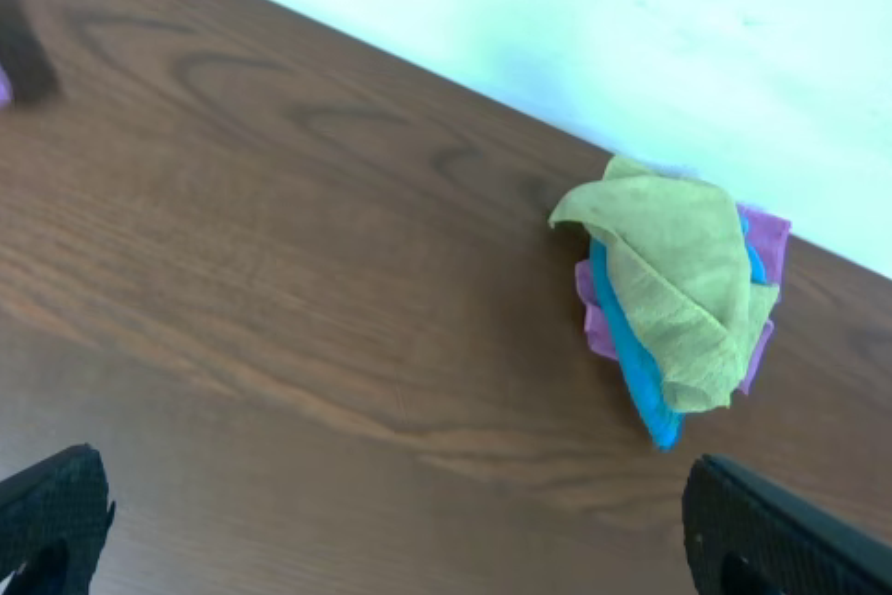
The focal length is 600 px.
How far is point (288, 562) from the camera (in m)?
0.413
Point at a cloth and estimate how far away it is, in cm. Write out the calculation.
Position in the image: (662, 220)
Endpoints: (610, 162), (744, 372)
Span in the image = sqrt((744 - 610)**2 + (372 - 162)**2) = 249 px
True span ~ 23.4 cm
Depth = focal length * true span / span in the image = 600 * 23.4 / 249 = 56.4 cm
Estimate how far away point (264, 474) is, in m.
0.427
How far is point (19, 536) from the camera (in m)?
0.074
